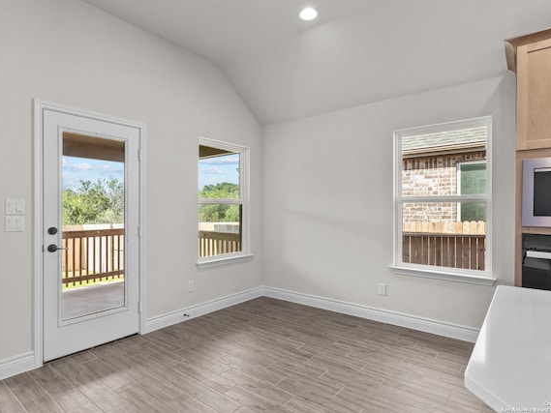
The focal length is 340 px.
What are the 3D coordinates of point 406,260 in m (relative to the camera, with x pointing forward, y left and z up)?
(3.70, -1.43, -0.59)

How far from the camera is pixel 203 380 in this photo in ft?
8.15

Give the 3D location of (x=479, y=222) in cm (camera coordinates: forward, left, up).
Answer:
(328, -198, -16)

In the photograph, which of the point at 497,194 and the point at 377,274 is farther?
the point at 377,274

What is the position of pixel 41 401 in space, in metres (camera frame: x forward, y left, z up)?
(2.19, 1.52, -1.27)

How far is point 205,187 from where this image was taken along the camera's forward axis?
4.11 metres

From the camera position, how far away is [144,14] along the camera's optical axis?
3.09 meters

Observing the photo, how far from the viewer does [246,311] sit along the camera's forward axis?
4088mm

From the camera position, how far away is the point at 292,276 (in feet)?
14.9

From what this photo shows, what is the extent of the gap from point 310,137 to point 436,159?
153 centimetres

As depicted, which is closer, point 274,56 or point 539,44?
point 539,44

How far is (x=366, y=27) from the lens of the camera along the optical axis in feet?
10.1

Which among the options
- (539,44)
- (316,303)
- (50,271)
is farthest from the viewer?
(316,303)

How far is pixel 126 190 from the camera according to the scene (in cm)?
323

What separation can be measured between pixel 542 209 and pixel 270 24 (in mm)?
2709

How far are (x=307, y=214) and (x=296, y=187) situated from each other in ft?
1.30

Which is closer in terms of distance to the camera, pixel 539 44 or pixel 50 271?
pixel 539 44

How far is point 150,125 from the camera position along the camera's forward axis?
11.3 feet

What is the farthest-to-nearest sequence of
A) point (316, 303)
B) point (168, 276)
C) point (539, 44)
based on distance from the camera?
1. point (316, 303)
2. point (168, 276)
3. point (539, 44)

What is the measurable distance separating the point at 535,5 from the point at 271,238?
3.57 metres

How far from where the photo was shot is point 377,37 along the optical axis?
314 cm

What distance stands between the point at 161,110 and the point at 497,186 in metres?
3.35

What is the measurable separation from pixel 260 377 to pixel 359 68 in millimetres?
3045
